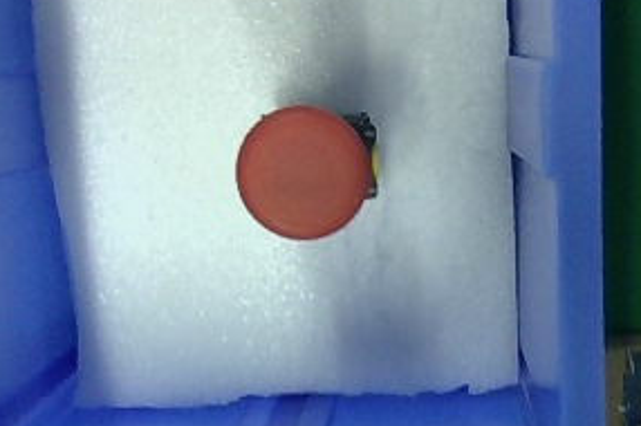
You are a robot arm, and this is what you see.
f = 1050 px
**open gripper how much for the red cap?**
Roughly 0.038 m

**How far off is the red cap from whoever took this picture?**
Roughly 0.303 m

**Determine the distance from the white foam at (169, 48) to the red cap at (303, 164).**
Roughly 0.100 m

